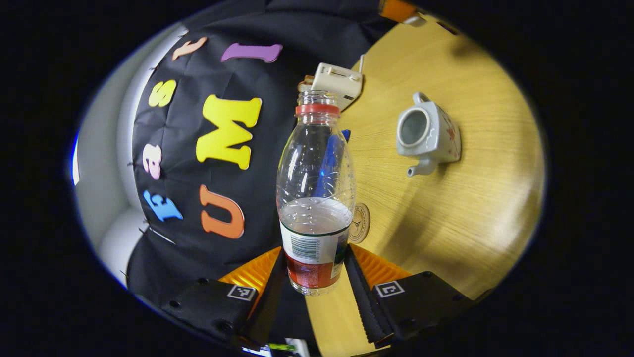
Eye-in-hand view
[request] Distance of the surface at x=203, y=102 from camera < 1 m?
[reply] yes
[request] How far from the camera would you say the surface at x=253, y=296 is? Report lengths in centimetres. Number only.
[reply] 5.8
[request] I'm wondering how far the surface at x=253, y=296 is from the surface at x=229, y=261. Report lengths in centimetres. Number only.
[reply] 89.1
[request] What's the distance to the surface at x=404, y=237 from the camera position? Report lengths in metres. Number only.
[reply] 0.179
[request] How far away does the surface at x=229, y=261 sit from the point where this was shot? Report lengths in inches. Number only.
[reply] 27.1
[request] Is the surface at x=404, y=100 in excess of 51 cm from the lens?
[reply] no
